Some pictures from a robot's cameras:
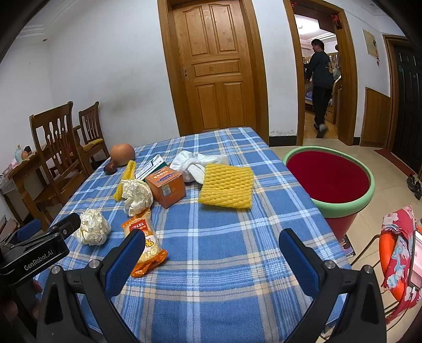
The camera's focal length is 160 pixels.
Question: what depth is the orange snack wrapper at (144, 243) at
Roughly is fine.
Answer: 10 cm.

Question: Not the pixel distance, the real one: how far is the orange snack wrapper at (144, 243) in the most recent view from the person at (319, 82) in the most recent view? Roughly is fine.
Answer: 237 cm.

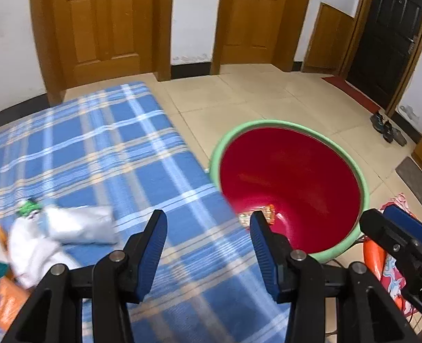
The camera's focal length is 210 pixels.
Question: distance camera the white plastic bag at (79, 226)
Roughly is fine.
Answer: 15 cm.

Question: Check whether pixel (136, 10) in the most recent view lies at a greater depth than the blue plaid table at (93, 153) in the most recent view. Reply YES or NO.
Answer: YES.

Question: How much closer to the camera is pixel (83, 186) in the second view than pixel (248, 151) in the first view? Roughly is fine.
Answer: 17 cm.

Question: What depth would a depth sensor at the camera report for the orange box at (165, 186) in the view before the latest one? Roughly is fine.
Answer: 23 cm.

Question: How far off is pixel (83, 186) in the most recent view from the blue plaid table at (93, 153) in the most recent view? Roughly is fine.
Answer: 5 cm.

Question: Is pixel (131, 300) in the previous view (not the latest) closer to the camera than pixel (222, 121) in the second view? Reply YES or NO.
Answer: YES.

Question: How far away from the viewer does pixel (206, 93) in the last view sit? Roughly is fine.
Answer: 148 cm.

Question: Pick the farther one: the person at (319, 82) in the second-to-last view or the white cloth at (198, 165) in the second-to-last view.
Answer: The person.

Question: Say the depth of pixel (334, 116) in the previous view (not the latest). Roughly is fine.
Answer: 200 cm.

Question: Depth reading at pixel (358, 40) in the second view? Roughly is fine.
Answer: 184 cm.

